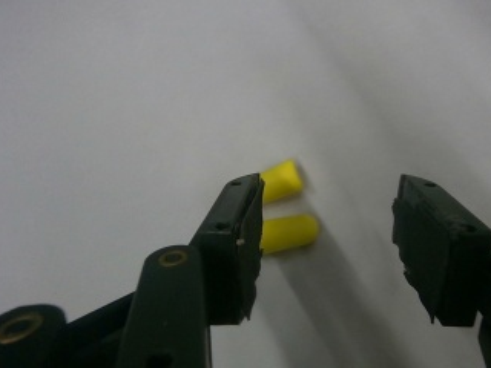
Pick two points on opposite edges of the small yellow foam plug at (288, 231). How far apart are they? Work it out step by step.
Real size ≈ 1.0 cm
Edge pixels: (287, 218), (291, 247)
Size in pixels = √((291 - 287)² + (247 - 218)²) = 29 px
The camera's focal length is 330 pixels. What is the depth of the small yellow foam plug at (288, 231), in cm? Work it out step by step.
Depth = focal length · real size / size in pixels = 330 · 1.0 / 29 = 11.4 cm
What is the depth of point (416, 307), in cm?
11.6
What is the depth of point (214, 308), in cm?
7.2
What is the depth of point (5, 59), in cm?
15.8
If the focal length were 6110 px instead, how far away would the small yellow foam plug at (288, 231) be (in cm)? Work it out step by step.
Depth = focal length · real size / size in pixels = 6110 · 1.0 / 29 = 210.7 cm
